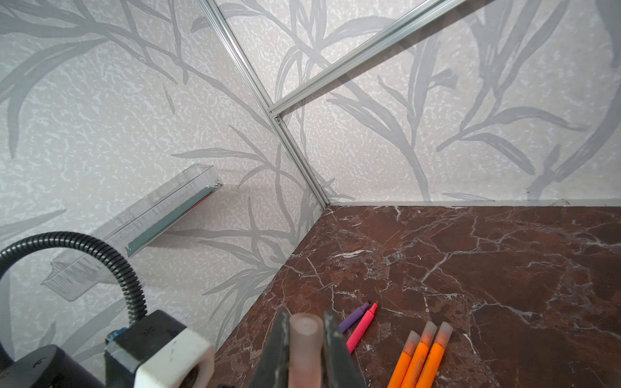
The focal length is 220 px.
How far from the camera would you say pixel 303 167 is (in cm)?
83.3

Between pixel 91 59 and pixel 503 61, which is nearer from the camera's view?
pixel 503 61

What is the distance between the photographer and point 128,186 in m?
0.533

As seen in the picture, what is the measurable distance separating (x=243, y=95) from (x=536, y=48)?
67.8 cm

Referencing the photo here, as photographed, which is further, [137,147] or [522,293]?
[137,147]

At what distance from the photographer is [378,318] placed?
0.418 metres

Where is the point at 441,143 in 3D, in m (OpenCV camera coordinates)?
(0.317, -0.112, 0.499)

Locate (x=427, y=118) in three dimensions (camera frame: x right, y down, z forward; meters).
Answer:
(0.278, -0.161, 0.483)

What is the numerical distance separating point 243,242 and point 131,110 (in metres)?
0.442

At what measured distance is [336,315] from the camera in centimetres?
47.2

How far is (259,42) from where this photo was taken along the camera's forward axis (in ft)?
2.080

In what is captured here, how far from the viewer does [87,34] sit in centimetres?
49.5

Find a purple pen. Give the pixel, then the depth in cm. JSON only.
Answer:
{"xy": [353, 317], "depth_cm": 43.4}

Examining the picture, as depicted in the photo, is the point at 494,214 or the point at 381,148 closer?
the point at 494,214

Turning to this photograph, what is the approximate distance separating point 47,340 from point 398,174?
881mm

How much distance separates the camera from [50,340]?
450mm

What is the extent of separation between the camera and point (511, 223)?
0.417 m

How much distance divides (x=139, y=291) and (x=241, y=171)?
584mm
